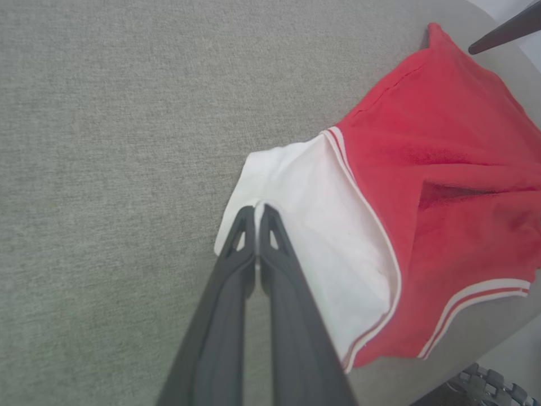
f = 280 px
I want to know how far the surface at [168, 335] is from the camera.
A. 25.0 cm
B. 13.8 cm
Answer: B
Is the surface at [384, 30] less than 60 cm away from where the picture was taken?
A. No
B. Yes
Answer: B
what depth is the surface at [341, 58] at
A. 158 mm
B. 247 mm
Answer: B
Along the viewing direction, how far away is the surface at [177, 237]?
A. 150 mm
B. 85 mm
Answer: A
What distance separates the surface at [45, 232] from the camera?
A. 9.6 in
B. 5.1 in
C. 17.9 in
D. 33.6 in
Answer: B
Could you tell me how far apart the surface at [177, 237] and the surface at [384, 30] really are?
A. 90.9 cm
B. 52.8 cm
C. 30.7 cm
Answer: C
